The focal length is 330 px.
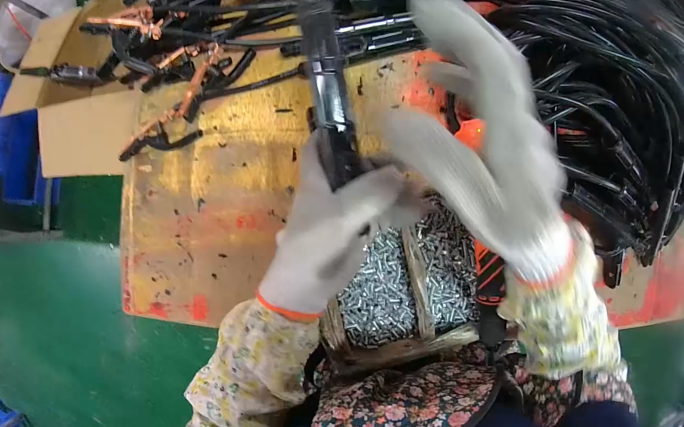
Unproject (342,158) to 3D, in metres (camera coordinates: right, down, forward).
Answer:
(0.001, -0.042, 0.247)

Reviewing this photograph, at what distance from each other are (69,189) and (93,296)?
496 millimetres

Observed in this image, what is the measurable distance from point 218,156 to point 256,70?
12.0cm

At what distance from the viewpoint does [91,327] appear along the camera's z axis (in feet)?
3.31

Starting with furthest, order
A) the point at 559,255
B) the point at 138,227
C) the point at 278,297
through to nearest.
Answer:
the point at 138,227
the point at 278,297
the point at 559,255

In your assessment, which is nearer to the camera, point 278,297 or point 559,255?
point 559,255

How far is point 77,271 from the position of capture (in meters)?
1.05

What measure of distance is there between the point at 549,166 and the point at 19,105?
0.95 meters

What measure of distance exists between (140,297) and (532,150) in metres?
0.45

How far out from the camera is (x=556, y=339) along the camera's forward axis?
21.2cm

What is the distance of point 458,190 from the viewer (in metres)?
0.16

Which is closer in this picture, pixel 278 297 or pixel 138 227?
pixel 278 297

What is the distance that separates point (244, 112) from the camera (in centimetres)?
37.3

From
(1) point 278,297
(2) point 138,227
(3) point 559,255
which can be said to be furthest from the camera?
(2) point 138,227

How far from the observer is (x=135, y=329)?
3.487 ft

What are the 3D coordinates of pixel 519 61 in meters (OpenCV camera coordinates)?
(0.102, -0.087, 0.151)

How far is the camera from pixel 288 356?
0.26 m

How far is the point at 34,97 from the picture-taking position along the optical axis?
0.46 meters

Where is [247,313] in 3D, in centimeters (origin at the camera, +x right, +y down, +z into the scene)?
(-7.8, 8.4, 25.7)

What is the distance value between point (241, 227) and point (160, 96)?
215mm

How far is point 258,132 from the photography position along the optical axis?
0.37 m

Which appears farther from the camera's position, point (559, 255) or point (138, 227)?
point (138, 227)

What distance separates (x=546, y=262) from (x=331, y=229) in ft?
0.49
